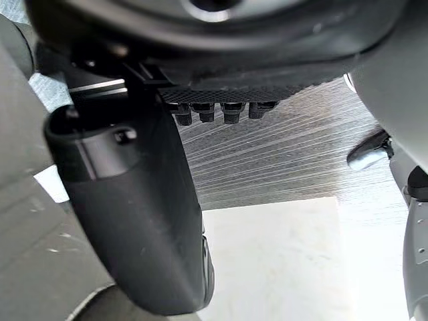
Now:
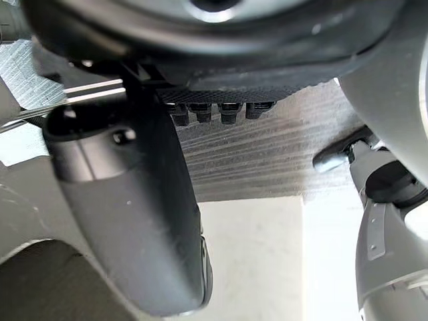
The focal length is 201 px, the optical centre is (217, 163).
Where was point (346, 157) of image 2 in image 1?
[385, 152]
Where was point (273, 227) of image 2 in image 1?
[308, 233]
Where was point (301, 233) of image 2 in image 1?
[341, 237]
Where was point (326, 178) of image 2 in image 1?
[362, 177]
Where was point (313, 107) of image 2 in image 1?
[345, 101]
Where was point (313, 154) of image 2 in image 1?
[347, 151]
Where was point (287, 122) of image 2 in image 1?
[316, 120]
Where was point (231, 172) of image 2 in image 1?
[257, 176]
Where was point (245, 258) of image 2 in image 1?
[282, 267]
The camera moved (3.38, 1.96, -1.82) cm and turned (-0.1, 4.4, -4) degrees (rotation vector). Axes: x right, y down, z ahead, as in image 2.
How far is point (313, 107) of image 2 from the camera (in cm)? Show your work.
In image 1: (345, 101)
Lens distortion: small
Without the rotation = (345, 101) rotated by (0.1, -4.4, 4) degrees = (328, 112)
Disparity in x = 328 - 313 = 15 px
Pixels from centre = 328 - 217 = 111 px
Depth = (focal length * move right - pixels from centre * move ahead) / disparity = (201 * 3.38 - 111 * (-1.82)) / 15 = (679.38 - (-202.02)) / 15 = 881.4 / 15 = 58.8 cm
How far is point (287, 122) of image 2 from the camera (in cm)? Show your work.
In image 1: (316, 120)
Lens distortion: small
Without the rotation = (316, 120) rotated by (0.1, -4.4, 4) degrees = (300, 127)
Disparity in x = 300 - 287 = 13 px
Pixels from centre = 300 - 217 = 83 px
Depth = (focal length * move right - pixels from centre * move ahead) / disparity = (201 * 3.38 - 83 * (-1.82)) / 13 = (679.38 - (-151.06)) / 13 = 830.44 / 13 = 63.9 cm
